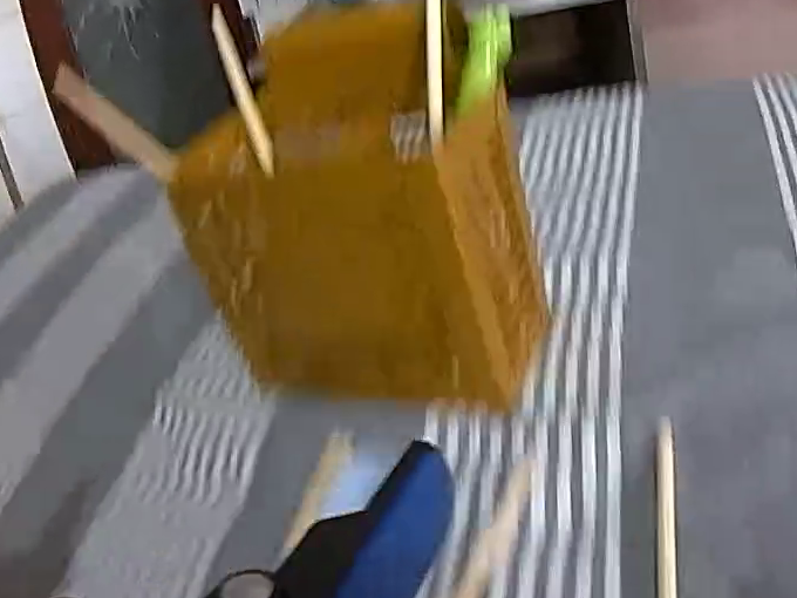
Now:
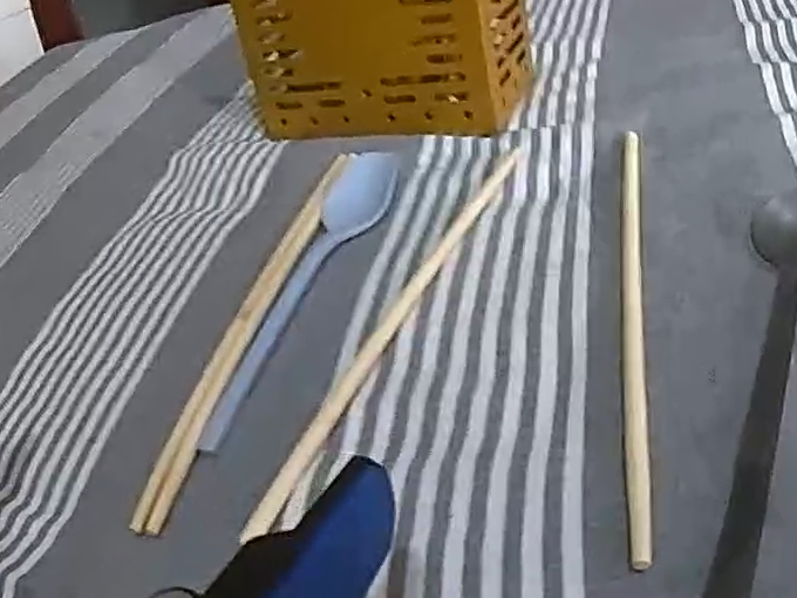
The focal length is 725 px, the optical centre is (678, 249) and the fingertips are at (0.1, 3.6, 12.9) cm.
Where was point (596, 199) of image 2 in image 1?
[627, 541]
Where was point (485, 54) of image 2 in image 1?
[483, 326]
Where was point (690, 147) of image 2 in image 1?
[736, 457]
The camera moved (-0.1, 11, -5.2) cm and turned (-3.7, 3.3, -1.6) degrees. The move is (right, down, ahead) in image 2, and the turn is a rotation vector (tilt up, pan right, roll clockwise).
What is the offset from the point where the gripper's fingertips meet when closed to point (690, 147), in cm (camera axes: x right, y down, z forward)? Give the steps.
In image 1: (736, 457)
Lens distortion: small
With the camera's turn undone = (736, 457) rotated by (3.7, -3.3, 1.6) degrees = (688, 408)
Shift in y = 408 - 147 = 261 px
Pixels from centre = 408 - 249 = 159 px
Depth = (focal length × move down - pixels from centre × move ahead) / shift = (725 × 11 - 159 × (-5.2)) / 261 = (7975 - (-826.8)) / 261 = 8801.8 / 261 = 33.7 cm
Right of the camera = (x - centre x) × depth / focal length = (690 - 678) × 33.7 / 725 = 0.6 cm
Down from the camera = (y - centre y) × depth / focal length = (147 - 249) × 33.7 / 725 = -4.7 cm
From the fingertips = (right, down, depth) - fingertips = (0.6, -4.7, 33.7) - (0.1, 3.6, 12.9) = (0.5, -8.3, 20.8) cm
Would the fingertips close on that exact spot? no
